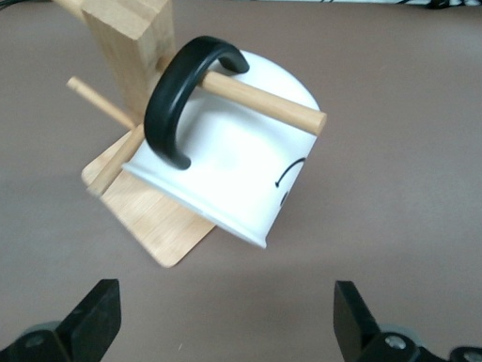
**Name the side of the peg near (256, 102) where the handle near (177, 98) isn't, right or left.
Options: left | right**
right

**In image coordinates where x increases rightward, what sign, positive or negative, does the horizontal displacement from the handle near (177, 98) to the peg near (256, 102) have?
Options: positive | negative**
positive

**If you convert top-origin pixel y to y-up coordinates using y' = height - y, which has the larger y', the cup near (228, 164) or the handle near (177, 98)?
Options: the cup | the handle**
the handle

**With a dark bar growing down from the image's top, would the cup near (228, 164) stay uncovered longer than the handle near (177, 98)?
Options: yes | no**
yes

